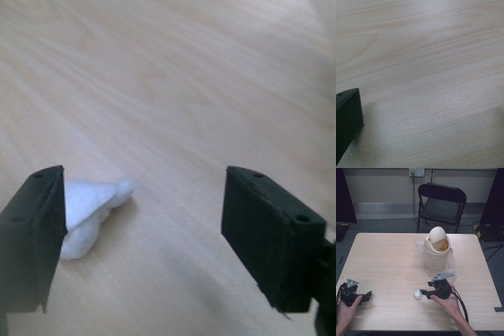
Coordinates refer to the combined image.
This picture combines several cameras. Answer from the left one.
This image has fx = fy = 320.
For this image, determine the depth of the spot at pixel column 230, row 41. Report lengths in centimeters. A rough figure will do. 24 centimeters
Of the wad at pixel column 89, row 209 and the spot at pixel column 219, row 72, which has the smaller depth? The wad at pixel column 89, row 209
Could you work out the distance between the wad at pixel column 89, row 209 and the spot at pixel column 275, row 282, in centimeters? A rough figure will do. 8 centimeters
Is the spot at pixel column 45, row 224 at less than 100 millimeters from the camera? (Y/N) Y
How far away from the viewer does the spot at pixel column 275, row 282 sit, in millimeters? 80 millimeters
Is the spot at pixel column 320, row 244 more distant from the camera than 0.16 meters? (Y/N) N
